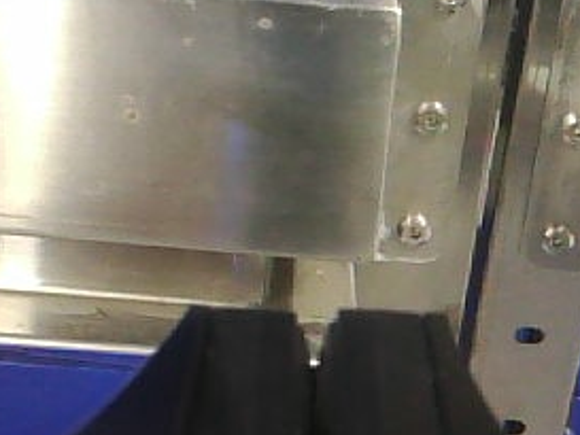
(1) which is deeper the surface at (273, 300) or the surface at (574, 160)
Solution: The surface at (574, 160) is deeper.
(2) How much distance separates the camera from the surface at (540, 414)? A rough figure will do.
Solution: That's 46 centimetres.
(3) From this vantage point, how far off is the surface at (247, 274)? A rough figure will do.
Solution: Somewhere near 32 centimetres.
